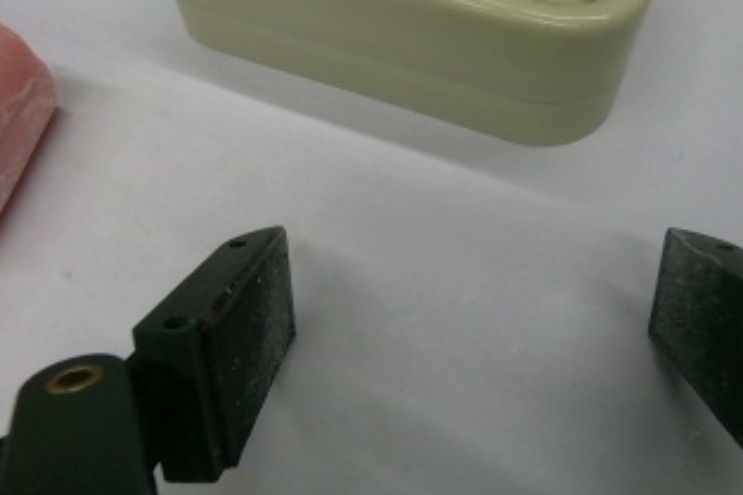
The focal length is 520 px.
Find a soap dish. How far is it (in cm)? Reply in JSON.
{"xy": [427, 41], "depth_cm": 11.0}
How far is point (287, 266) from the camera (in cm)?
8.9
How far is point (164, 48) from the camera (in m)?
0.14
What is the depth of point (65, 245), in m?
0.11
